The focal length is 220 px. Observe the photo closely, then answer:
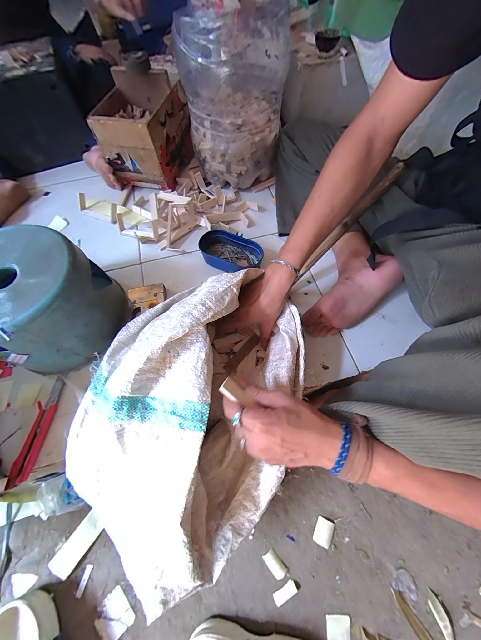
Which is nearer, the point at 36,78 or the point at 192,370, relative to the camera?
the point at 192,370

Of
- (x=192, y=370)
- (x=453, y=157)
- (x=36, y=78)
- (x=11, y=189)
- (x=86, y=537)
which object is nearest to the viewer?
(x=192, y=370)

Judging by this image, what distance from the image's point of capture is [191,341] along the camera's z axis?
313 mm

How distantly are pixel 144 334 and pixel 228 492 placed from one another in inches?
11.78

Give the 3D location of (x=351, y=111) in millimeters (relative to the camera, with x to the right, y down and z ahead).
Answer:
(323, -602, 655)

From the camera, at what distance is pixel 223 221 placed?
0.607 metres

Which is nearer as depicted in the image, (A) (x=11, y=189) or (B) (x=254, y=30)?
(B) (x=254, y=30)

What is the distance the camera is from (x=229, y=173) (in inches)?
24.03

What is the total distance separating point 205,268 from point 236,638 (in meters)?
0.697

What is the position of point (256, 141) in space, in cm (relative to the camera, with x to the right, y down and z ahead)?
(4.1, -44.4, 56.3)

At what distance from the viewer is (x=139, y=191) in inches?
26.28

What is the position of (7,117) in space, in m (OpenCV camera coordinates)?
(-0.595, -0.518, 0.580)

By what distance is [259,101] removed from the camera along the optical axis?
19.38 inches

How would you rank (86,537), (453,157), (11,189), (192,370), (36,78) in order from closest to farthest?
(192,370) → (453,157) → (86,537) → (36,78) → (11,189)

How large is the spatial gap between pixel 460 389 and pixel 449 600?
59.1 centimetres

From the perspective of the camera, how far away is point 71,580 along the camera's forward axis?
0.396m

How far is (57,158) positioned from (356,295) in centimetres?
96.2

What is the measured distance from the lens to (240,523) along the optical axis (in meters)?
0.330

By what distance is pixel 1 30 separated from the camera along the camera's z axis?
0.635 m

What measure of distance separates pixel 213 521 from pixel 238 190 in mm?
776

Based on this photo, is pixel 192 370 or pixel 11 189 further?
pixel 11 189

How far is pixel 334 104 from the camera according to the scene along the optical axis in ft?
2.033

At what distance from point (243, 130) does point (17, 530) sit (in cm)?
96.8
